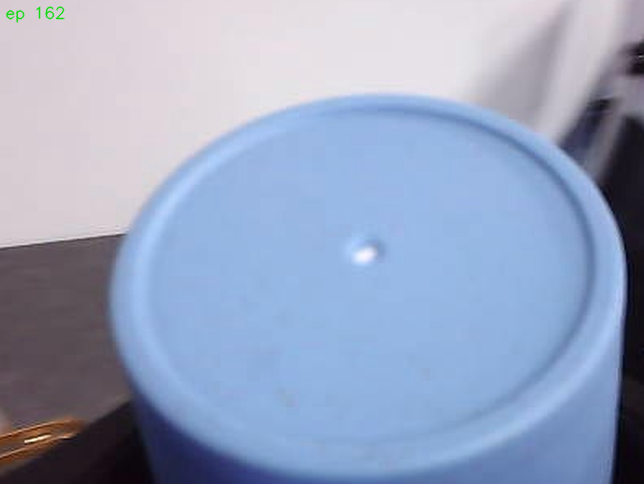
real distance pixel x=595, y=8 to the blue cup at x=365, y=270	122.6 cm
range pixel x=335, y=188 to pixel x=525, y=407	3.5 cm
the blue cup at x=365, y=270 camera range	8.1 cm
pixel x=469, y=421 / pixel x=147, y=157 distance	78.0 cm
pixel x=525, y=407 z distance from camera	6.9 cm
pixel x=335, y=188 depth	8.9 cm
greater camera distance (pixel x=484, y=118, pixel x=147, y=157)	Pixel x=147, y=157
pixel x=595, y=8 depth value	116.3 cm
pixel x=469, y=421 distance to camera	6.9 cm
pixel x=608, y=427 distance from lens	8.2 cm
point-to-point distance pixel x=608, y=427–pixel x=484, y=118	4.1 cm
